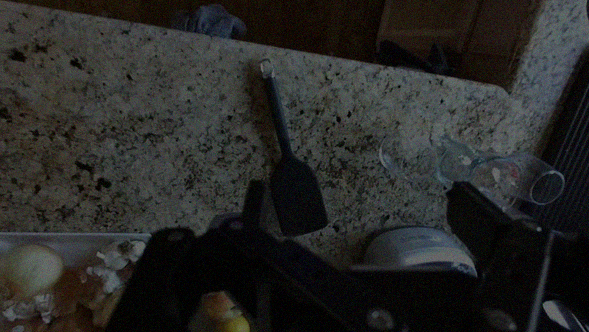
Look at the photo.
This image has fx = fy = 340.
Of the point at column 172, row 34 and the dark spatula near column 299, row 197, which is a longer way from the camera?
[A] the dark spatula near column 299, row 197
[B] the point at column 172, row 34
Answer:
A
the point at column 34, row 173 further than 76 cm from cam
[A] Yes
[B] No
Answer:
B
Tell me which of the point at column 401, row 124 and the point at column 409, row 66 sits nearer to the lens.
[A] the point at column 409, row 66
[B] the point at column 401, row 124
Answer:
B
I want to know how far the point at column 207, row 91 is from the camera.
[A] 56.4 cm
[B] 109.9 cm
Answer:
A
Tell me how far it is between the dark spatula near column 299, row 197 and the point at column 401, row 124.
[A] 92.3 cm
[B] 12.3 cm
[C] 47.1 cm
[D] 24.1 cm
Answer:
D
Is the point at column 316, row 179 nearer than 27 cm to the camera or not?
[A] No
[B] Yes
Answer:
A
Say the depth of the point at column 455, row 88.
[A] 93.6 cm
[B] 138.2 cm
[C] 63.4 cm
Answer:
C
